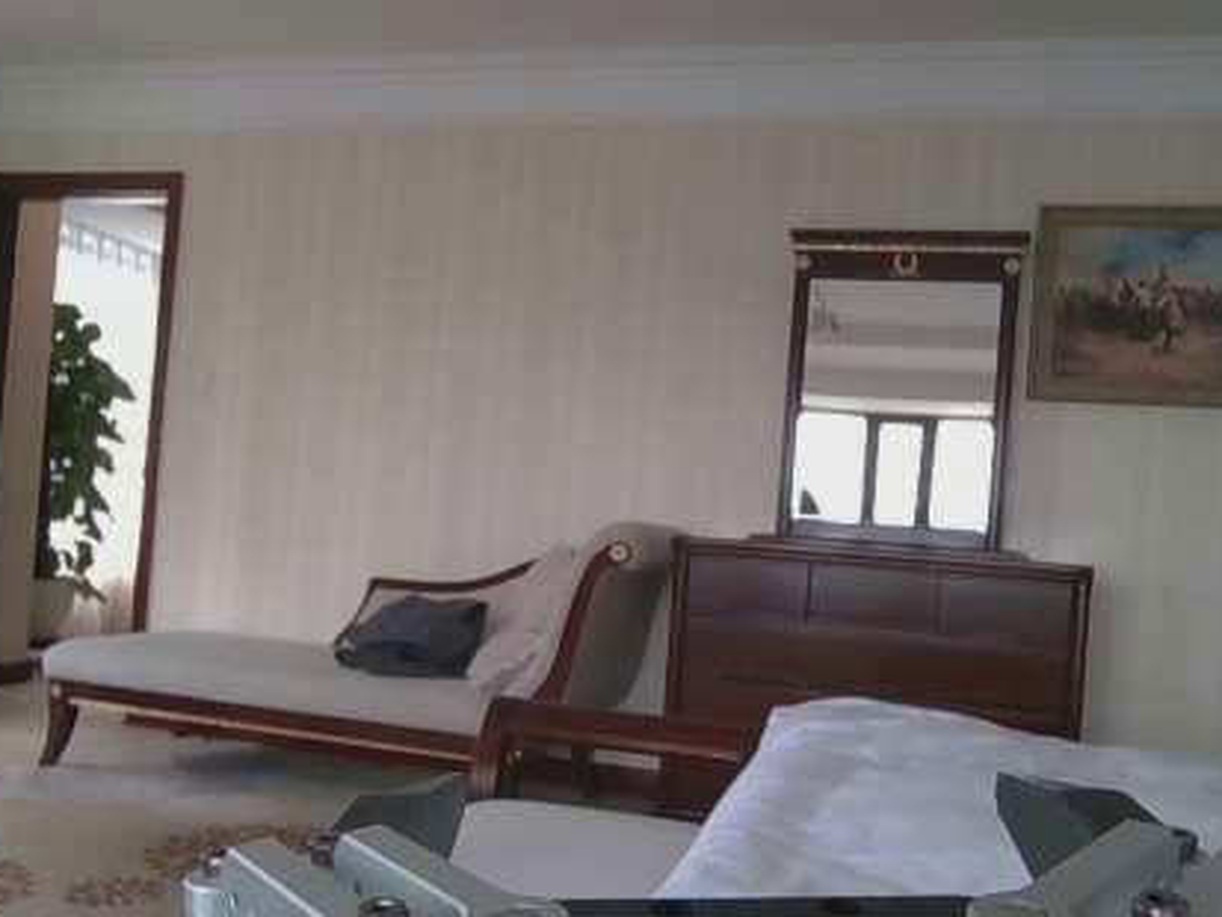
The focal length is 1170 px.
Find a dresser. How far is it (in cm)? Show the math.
Location: (779, 619)
Edge pixels: (671, 629), (1085, 644)
Size in pixels = sqrt((1085 - 671)^2 + (644 - 629)^2) = 414 px
Physical size: about 114.6 cm
Distance = focal length * physical size / size in pixels = 1170 * 114.6 / 414 = 323.9 cm
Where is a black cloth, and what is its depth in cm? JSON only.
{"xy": [418, 634], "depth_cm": 350.5}
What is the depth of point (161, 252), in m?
4.552
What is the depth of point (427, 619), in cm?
353.3
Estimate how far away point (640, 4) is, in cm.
354.5
